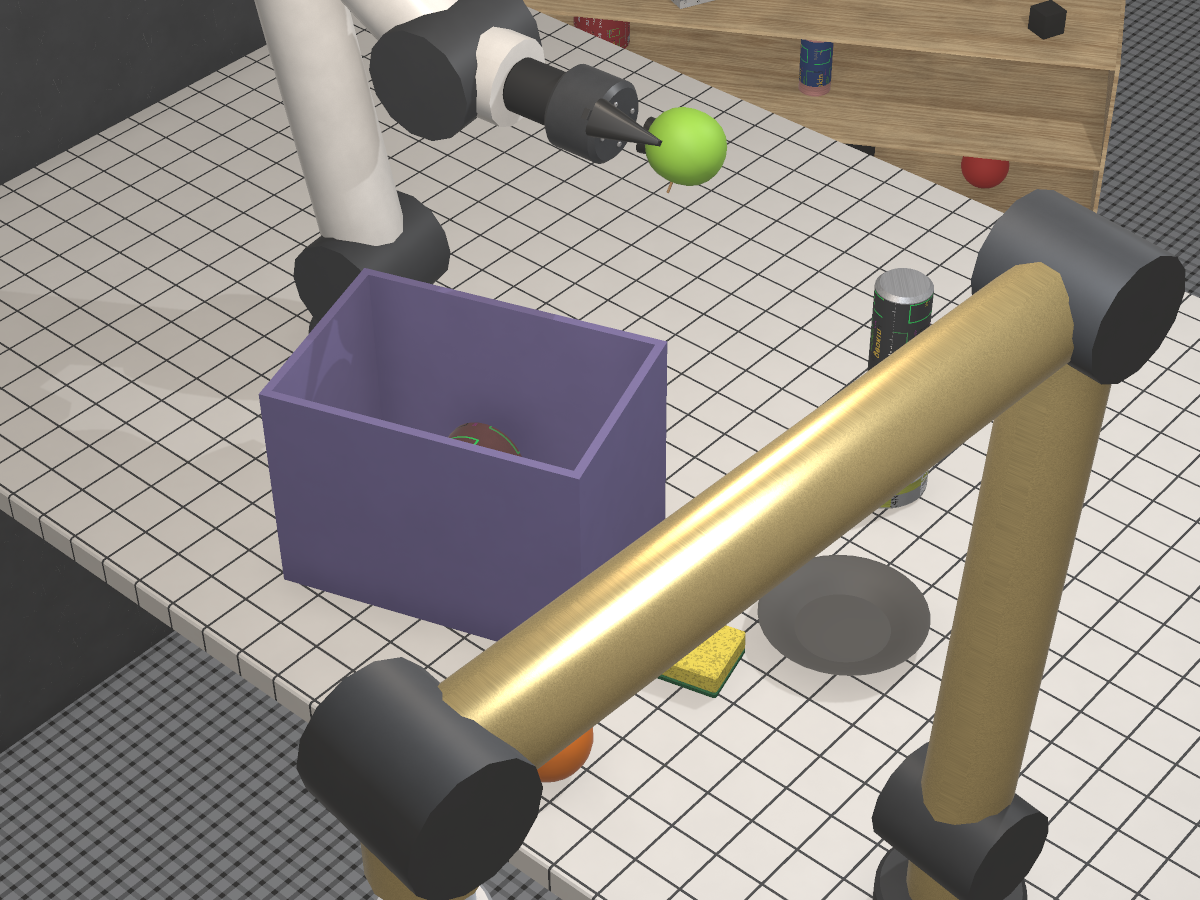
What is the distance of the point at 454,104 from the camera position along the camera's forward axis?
2020 millimetres

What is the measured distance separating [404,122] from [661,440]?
14.67 inches

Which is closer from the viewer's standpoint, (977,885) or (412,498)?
(977,885)

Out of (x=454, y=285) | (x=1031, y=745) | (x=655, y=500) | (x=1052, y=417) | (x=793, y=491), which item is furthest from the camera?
(x=454, y=285)

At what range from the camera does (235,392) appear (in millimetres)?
2310

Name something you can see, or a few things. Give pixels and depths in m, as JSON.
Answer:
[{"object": "plate", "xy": [845, 616], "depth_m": 2.049}]

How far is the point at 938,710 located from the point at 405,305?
692mm

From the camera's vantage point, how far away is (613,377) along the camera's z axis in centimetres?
204.8

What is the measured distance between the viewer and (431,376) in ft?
7.014

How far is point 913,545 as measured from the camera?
2.126 meters

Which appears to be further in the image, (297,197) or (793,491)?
(297,197)

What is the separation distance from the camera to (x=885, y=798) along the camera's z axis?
1720mm

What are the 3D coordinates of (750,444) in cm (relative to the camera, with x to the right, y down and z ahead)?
(14.8, -0.5, 224.0)

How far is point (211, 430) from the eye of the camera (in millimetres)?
2265

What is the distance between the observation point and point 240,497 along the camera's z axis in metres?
2.187

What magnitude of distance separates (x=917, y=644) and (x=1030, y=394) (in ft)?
1.904

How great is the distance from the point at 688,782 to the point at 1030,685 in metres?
0.395

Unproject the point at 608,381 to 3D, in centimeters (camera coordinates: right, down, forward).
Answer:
(0.8, -6.2, 205.3)
